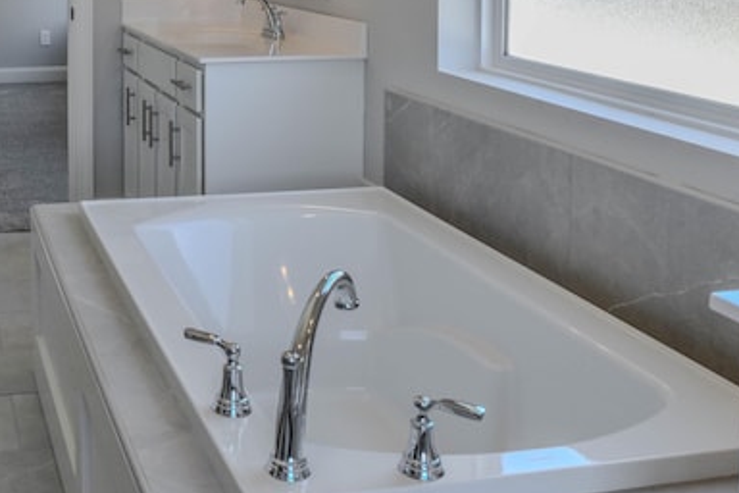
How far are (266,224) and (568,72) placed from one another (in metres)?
0.87

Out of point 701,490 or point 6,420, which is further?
point 6,420

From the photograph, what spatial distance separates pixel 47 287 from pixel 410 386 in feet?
3.22

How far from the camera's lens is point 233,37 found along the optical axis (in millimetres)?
5052

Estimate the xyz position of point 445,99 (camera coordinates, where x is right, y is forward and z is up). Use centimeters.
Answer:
(20, 374, 39)

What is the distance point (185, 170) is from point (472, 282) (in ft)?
5.26

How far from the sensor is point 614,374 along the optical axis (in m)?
2.46

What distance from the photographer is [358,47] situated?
4.34m

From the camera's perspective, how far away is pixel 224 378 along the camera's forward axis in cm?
216

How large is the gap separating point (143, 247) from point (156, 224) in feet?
0.89

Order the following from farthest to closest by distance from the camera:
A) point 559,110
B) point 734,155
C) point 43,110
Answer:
point 43,110, point 559,110, point 734,155

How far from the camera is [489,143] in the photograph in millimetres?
3429

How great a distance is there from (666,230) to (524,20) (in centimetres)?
108

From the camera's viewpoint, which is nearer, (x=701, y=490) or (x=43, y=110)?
(x=701, y=490)

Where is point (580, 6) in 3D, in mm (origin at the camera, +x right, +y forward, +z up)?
(488, 3257, 555)

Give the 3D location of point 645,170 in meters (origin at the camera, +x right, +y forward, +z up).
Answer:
(0.53, 2.72, 0.15)

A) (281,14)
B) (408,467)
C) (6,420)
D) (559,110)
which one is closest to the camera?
(408,467)

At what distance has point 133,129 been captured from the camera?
536cm

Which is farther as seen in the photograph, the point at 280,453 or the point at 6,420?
the point at 6,420

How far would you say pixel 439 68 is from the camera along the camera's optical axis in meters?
3.76

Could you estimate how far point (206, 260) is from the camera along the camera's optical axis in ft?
11.5

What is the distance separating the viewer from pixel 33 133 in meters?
8.40

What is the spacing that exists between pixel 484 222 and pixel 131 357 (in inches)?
47.5
